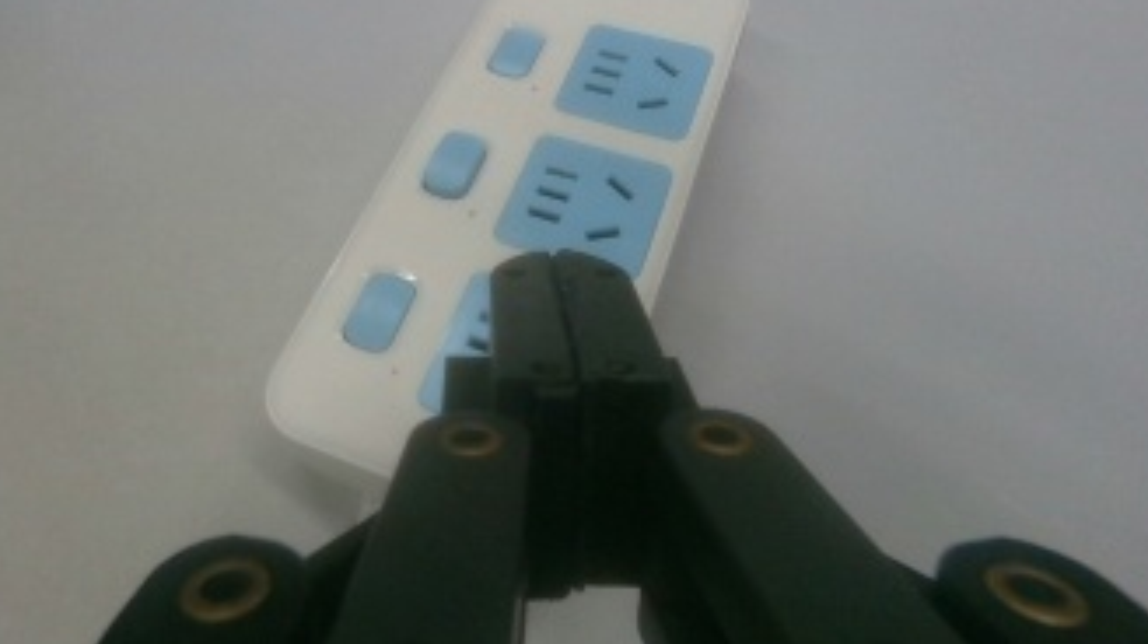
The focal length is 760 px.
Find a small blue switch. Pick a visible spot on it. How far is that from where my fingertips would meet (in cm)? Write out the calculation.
Where the fingertips would meet: pixel (545, 306), depth ~ 11.2 cm
Small blue switch: pixel (379, 309), depth ~ 16.7 cm
Forward = object depth - fingertip depth = 16.7 - 11.2 = 5.5 cm
Right of the fingertips ~ -3.2 cm
Down from the fingertips ~ 0.4 cm
Straight-line distance = sqrt(forward**2 + right**2 + down**2) = sqrt(5.5**2 + (-3.2)**2 + 0.4**2) = 6.4 cm
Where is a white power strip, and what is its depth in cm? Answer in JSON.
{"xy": [544, 166], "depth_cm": 18.4}
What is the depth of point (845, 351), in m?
0.188
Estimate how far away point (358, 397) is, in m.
0.156
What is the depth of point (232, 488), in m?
0.176
